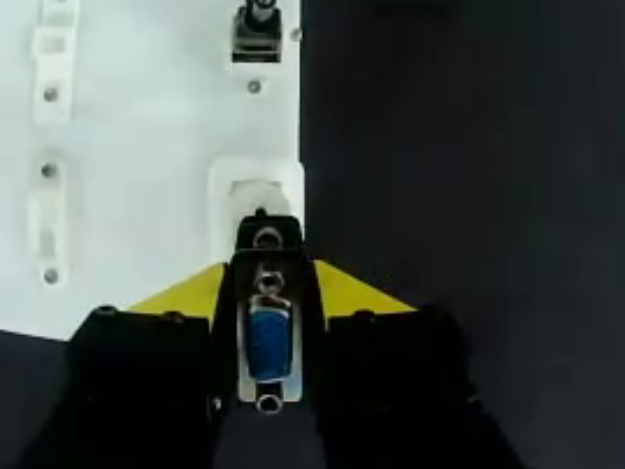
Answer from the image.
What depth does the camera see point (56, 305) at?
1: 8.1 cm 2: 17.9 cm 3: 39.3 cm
2

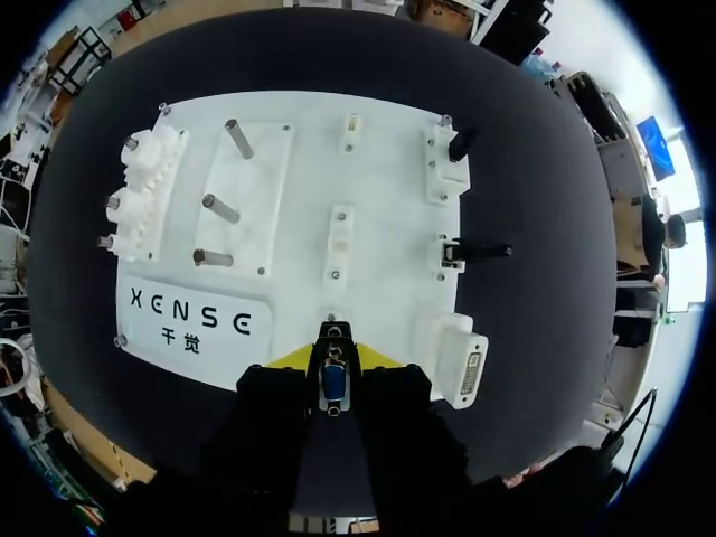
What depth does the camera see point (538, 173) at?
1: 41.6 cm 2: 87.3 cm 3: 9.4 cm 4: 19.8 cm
4

